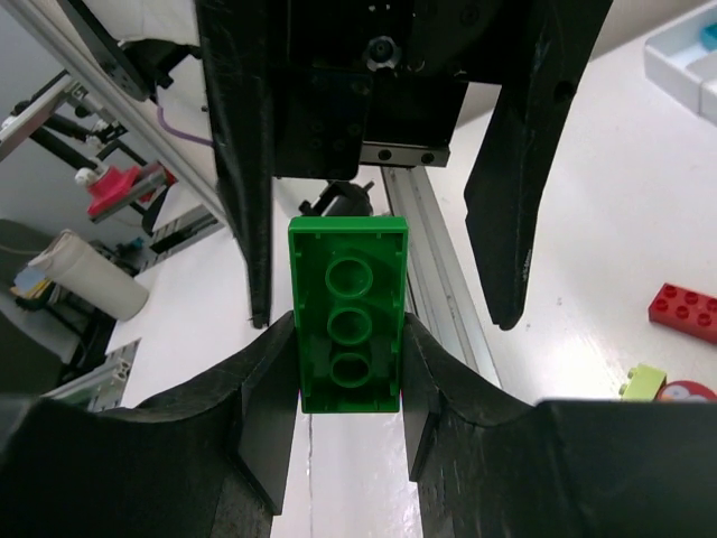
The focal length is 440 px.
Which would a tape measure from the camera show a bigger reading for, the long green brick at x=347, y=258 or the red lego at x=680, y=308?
the red lego
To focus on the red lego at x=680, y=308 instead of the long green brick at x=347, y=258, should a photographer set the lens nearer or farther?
farther
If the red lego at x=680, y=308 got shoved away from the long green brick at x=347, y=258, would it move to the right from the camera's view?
yes
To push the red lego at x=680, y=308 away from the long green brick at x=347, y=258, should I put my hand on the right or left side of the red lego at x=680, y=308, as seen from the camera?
left
